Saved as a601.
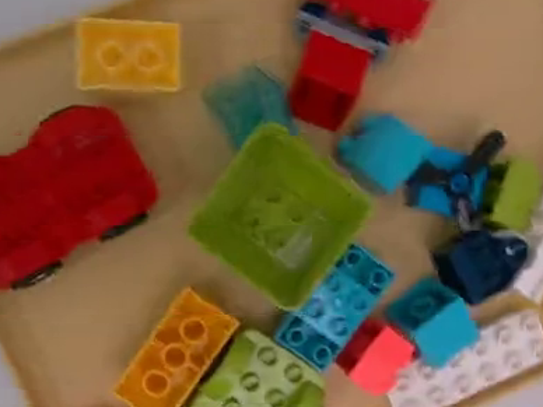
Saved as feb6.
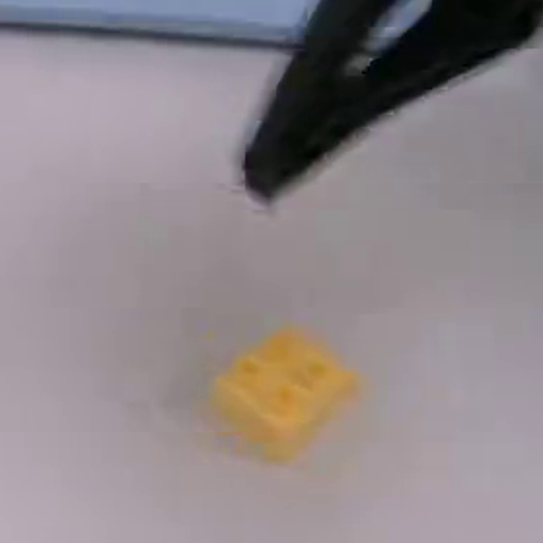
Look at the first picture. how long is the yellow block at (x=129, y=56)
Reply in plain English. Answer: My estimate is 4.8 cm.
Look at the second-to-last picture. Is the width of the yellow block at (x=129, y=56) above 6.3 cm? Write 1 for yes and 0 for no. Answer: 0
